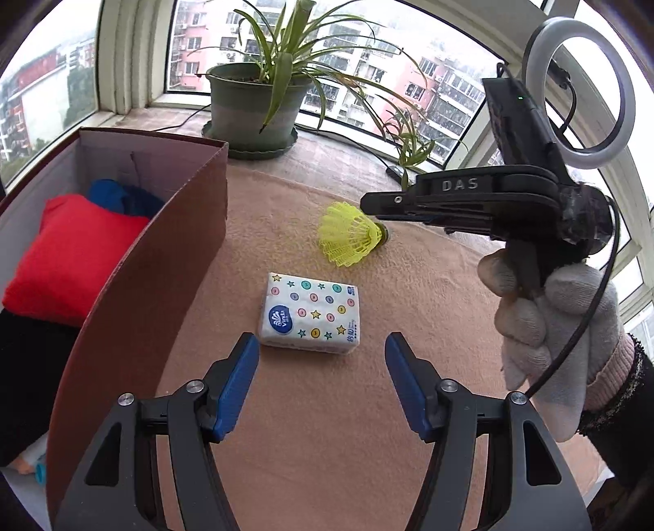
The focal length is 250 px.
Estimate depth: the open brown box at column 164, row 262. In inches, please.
4.7
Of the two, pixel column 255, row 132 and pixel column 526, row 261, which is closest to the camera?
pixel column 526, row 261
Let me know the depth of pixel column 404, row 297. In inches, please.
9.9
